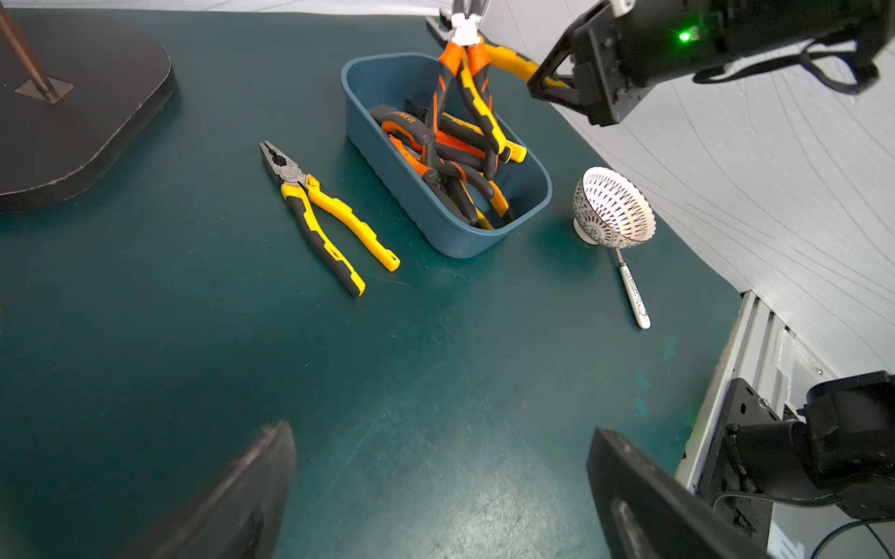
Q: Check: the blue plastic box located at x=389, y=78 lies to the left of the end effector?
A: yes
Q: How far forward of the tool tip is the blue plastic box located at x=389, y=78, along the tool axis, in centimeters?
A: It's 37.5 cm.
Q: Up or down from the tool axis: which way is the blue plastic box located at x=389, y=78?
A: It's up in the gripper's frame.
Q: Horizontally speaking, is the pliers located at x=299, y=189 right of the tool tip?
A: no
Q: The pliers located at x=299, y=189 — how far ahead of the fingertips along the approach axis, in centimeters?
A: Looks like 23.2 cm.
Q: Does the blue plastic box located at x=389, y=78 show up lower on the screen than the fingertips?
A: No.
